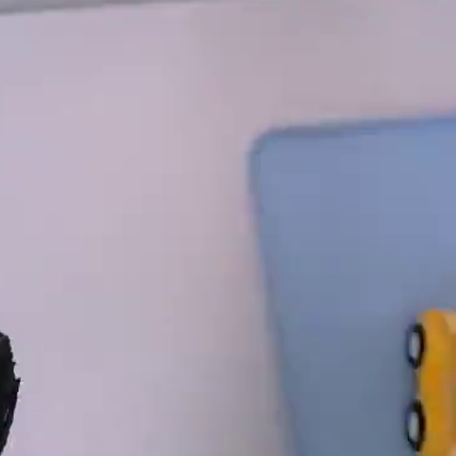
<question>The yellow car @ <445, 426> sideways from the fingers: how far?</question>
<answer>Right by 11.5cm</answer>
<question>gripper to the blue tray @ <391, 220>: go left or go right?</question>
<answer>Right</answer>
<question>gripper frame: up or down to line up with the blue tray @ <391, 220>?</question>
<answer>Down</answer>
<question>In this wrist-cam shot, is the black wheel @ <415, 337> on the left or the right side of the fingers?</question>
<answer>Right</answer>
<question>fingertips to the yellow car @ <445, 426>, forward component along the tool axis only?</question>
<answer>11.5cm</answer>
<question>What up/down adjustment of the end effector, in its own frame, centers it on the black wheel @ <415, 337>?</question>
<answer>Down by 16.3cm</answer>
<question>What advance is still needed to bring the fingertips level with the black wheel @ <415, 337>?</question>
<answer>17.4cm</answer>
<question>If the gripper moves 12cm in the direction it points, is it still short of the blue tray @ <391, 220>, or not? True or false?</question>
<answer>True</answer>
